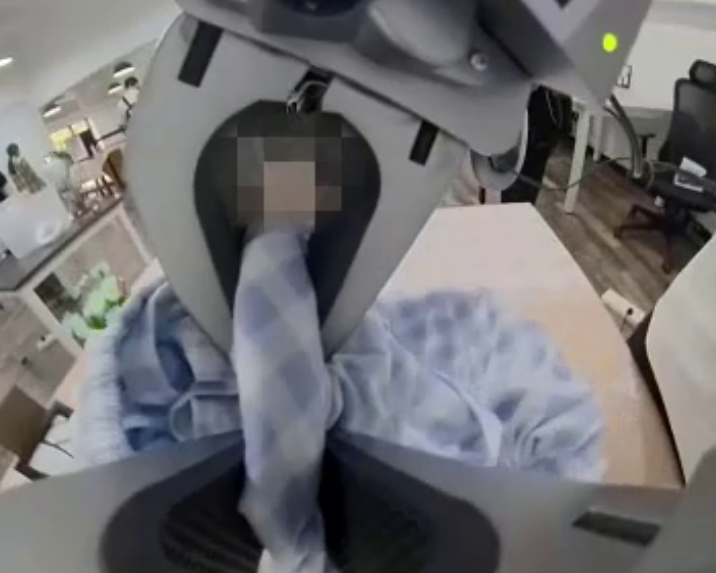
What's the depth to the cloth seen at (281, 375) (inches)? 3.0 inches
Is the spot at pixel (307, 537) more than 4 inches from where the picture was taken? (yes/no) No
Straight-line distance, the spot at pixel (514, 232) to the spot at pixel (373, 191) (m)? 0.635 metres
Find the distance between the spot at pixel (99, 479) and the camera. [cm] 3.9 centimetres
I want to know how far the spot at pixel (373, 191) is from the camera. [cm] 10.9 centimetres
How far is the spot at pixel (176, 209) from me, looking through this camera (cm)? 9.2 centimetres
